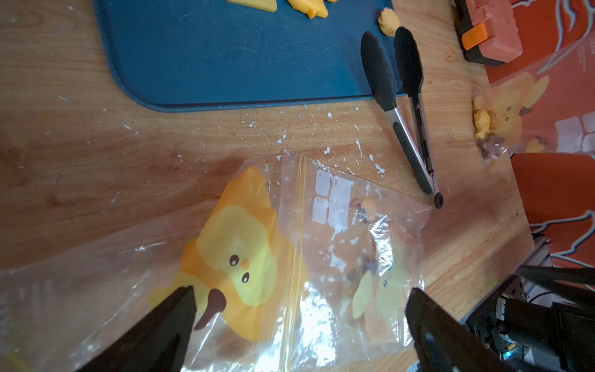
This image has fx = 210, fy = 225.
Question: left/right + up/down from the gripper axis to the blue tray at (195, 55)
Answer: Slide 10 cm left and 10 cm up.

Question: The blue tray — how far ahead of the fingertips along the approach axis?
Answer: Roughly 16 cm.

